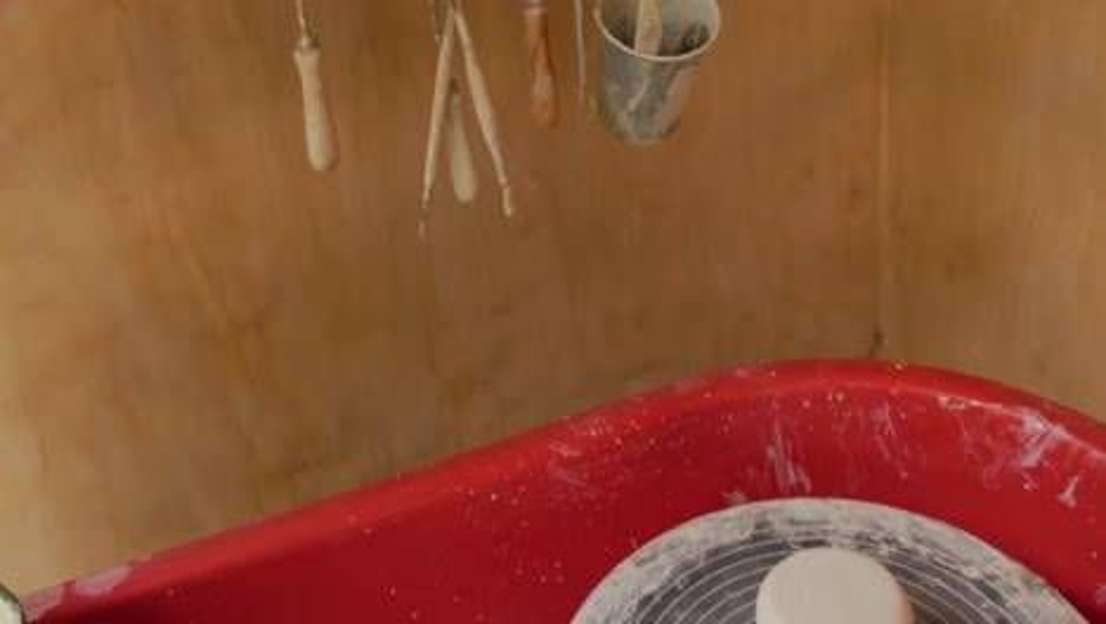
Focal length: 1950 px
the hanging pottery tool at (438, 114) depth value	1.40 m
